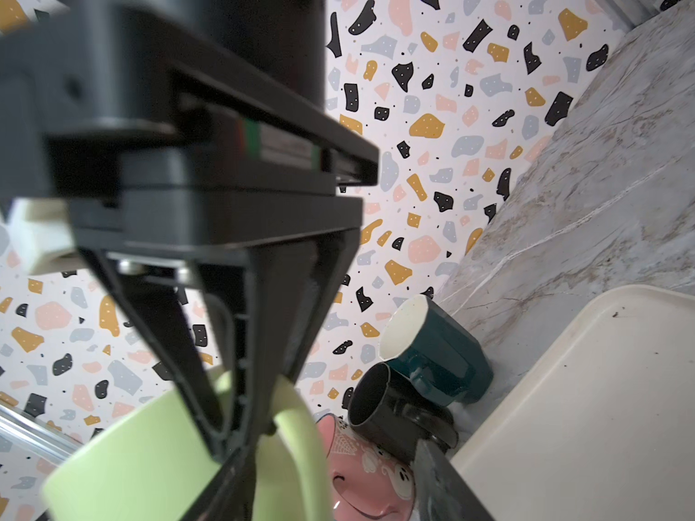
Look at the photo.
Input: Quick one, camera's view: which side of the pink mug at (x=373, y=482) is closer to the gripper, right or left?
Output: left
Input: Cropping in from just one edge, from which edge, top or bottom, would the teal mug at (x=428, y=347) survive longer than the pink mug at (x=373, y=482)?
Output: bottom
